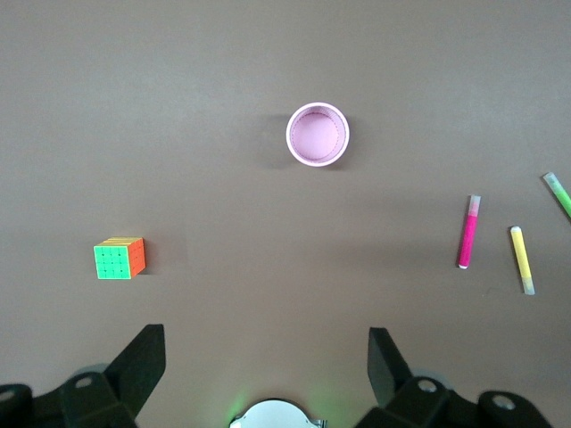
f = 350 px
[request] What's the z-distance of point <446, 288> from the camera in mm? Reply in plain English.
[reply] In this image, the depth of point <446, 288> is roughly 632 millimetres.
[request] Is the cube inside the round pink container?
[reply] No, the cube is sitting on the grey surface.
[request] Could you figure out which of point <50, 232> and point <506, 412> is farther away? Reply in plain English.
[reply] Of the pair point <50, 232> and point <506, 412>, the one farther out is point <50, 232>.
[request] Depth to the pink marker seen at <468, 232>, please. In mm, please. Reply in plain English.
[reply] The pink marker seen at <468, 232> is at a depth of 604 millimetres.
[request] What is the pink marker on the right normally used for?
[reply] Writing or drawing
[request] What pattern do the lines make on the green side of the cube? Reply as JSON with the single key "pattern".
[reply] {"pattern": "grid of squares"}
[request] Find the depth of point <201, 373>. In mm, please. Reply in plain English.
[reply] In this image, the depth of point <201, 373> is roughly 685 millimetres.
